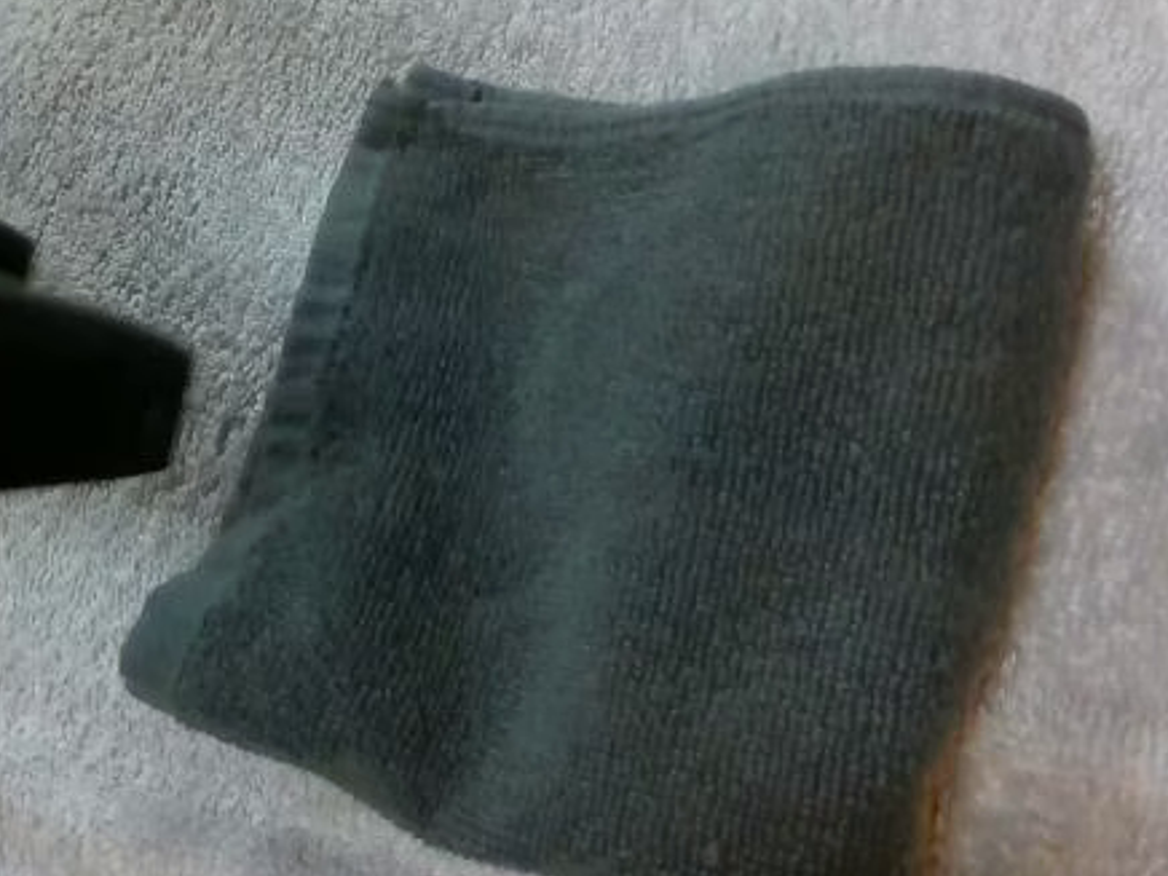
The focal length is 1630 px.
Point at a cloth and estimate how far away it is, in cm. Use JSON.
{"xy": [606, 563], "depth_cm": 30.2}
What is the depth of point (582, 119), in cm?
33.2
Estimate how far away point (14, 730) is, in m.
0.360
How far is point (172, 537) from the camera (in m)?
0.354
